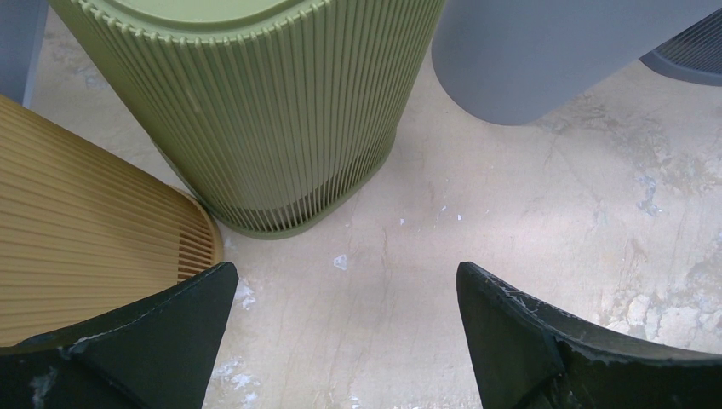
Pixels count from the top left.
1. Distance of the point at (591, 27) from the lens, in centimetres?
28.7 centimetres
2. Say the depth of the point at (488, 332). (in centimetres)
11.2 centimetres
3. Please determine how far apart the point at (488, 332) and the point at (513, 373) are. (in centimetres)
1.8 centimetres
